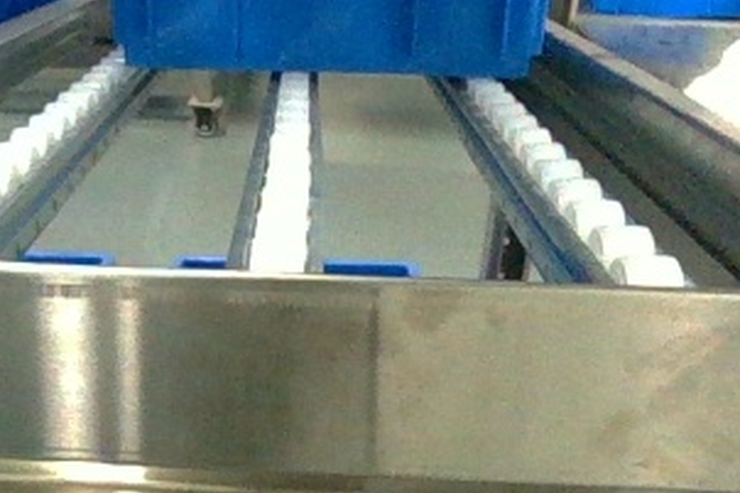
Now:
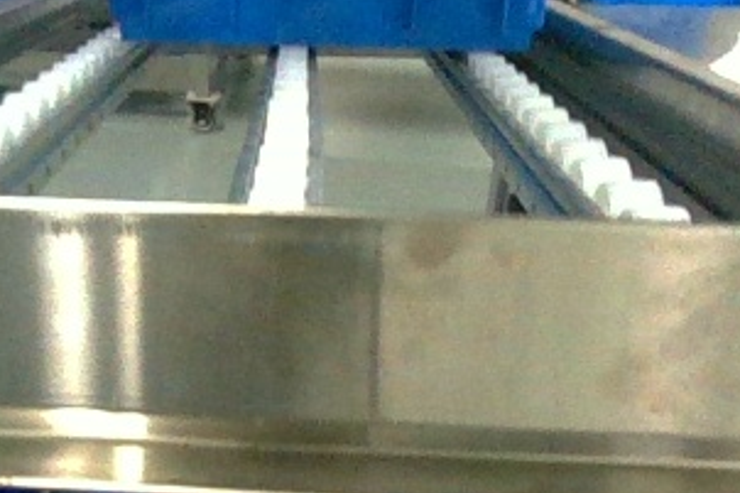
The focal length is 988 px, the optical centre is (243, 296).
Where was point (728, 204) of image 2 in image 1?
[722, 243]
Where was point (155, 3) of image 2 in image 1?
[159, 29]
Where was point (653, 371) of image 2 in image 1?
[640, 428]
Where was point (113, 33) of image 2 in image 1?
[117, 57]
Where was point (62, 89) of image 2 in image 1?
[67, 121]
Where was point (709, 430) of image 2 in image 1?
[696, 484]
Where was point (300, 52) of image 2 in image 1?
[302, 80]
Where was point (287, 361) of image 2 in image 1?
[289, 417]
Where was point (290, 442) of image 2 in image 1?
[291, 492]
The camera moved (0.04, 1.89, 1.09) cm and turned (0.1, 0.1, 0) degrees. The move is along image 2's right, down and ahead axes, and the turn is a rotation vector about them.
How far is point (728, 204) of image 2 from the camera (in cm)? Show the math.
In image 1: (722, 243)
Lens distortion: small
Corrected for the turn = (722, 243) rotated by (-0.1, -0.1, 0) degrees = (720, 245)
Disparity in y = 245 − 204 = 41 px
Pixels from centre = 245 − 296 = -51 px
Depth = (focal length × move down − pixels from centre × move ahead) ÷ disparity = (988 × 1.89 − (-51) × 1.09) ÷ 41 = (1867.32 − (-55.59)) ÷ 41 = 1922.91 ÷ 41 = 46.9 cm
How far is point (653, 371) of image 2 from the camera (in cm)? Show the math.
In image 1: (640, 428)
Lens distortion: small
Corrected for the turn = (640, 428) rotated by (-0.1, -0.1, 0) degrees = (638, 430)
Disparity in y = 430 − 371 = 59 px
Pixels from centre = 430 − 296 = 134 px
Depth = (focal length × move down − pixels from centre × move ahead) ÷ disparity = (988 × 1.89 − 134 × 1.09) ÷ 59 = (1867.32 − 146.06) ÷ 59 = 1721.26 ÷ 59 = 29.2 cm
